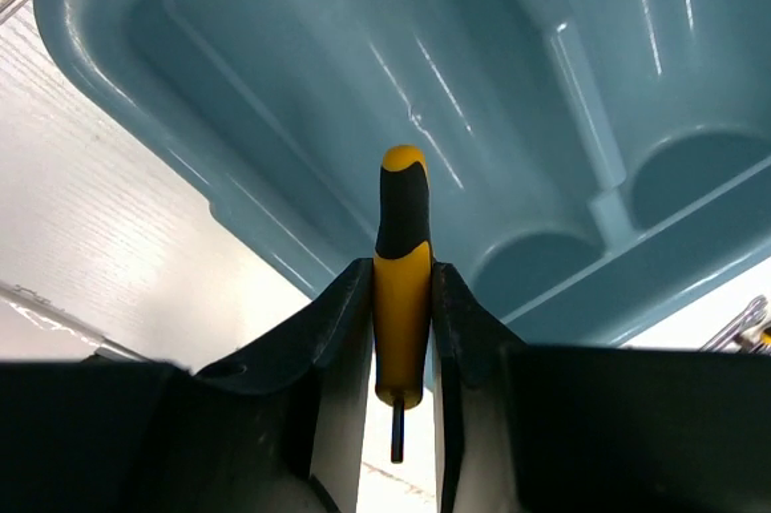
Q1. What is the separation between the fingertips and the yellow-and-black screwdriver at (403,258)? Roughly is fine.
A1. 17 mm.

